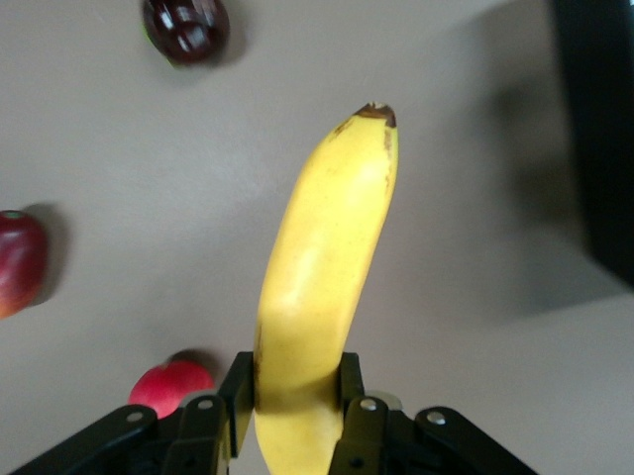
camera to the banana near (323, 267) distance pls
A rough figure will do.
13 centimetres.
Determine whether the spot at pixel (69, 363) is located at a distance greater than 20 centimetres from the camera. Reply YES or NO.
YES.
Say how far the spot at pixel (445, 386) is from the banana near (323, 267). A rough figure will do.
30 centimetres.
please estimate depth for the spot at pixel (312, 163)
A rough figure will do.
13 centimetres.
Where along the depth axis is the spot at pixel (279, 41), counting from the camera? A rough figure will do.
30 centimetres.
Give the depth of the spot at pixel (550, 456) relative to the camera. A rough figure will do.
38 centimetres.
